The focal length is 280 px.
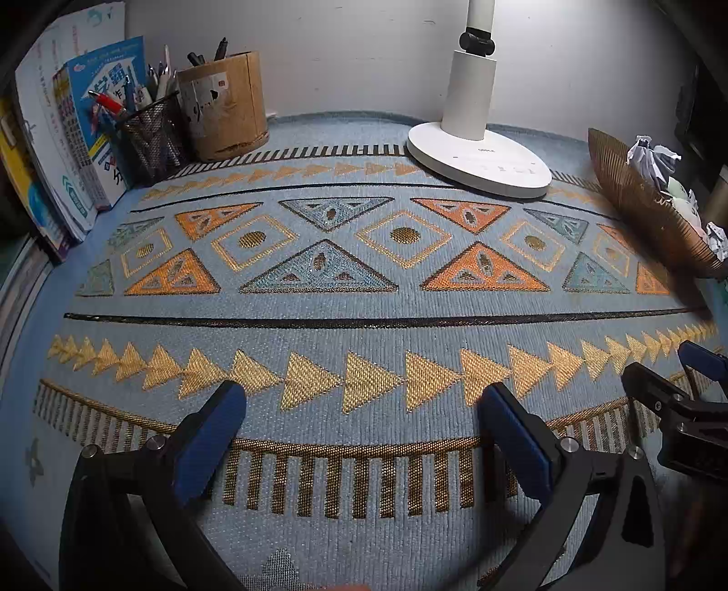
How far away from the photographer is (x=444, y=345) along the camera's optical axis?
0.128 metres

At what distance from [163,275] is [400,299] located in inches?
6.16

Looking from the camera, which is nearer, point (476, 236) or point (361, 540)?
point (361, 540)

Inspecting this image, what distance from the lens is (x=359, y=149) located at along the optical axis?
0.838 ft

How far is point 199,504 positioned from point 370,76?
413mm

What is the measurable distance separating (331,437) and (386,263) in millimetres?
99

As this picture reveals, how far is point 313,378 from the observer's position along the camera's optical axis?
0.118m

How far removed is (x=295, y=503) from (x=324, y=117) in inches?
15.26

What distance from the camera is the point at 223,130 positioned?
229mm

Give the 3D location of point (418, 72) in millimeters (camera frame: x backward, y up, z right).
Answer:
(-250, 283, 71)

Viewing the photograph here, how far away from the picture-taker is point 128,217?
0.208m

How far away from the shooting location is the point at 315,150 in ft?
0.839

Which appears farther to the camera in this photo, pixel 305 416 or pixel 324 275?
pixel 324 275

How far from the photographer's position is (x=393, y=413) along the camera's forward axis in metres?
0.109

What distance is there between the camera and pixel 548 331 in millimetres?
131

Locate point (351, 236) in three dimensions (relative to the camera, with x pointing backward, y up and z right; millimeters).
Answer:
(-173, 42, -6)

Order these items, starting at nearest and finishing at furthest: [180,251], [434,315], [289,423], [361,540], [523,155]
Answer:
[361,540] < [289,423] < [434,315] < [180,251] < [523,155]
